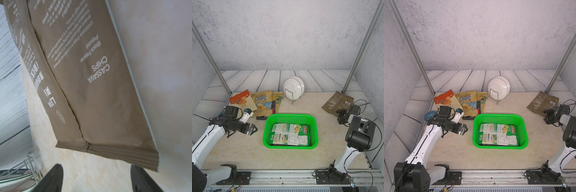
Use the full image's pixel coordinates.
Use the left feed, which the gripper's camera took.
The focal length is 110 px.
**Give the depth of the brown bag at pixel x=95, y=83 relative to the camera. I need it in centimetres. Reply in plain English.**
The brown bag at pixel x=95, y=83 appears at a camera distance of 10.4 centimetres.

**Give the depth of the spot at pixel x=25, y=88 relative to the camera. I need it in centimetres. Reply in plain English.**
The spot at pixel x=25, y=88 appears at a camera distance of 32.3 centimetres.

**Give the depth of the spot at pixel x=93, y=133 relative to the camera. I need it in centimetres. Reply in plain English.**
The spot at pixel x=93, y=133 appears at a camera distance of 12.6 centimetres.

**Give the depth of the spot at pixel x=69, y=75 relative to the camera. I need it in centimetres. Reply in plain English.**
The spot at pixel x=69, y=75 appears at a camera distance of 12.5 centimetres.

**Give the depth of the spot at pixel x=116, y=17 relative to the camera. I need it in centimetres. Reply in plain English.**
The spot at pixel x=116, y=17 appears at a camera distance of 8.7 centimetres.

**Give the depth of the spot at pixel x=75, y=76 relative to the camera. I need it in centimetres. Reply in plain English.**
The spot at pixel x=75, y=76 appears at a camera distance of 11.9 centimetres.

